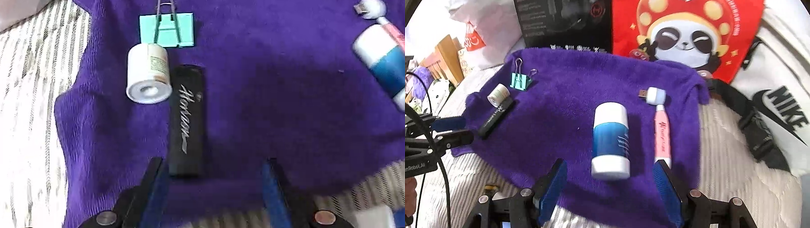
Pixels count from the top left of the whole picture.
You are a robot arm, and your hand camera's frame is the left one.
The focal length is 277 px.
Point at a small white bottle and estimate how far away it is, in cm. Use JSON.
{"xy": [148, 75], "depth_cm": 16.9}
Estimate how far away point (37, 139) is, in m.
0.170
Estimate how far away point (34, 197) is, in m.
0.149
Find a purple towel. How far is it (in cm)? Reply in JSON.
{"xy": [265, 7], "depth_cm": 25.3}
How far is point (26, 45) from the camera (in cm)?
21.3
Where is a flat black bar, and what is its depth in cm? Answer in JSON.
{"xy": [187, 120], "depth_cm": 17.2}
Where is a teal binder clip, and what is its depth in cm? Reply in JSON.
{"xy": [168, 30], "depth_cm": 20.9}
